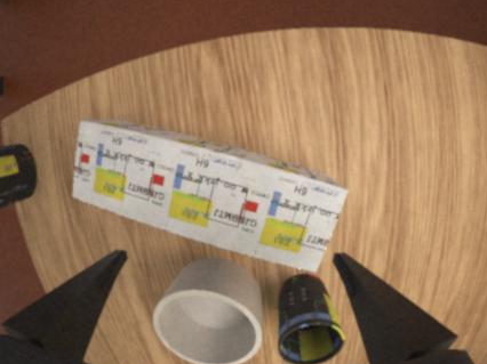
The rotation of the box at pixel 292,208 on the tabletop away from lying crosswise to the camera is 15°.
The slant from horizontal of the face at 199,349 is 89°.
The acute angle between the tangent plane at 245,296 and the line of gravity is 1°.
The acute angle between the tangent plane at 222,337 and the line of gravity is 3°.
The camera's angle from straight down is 12°.
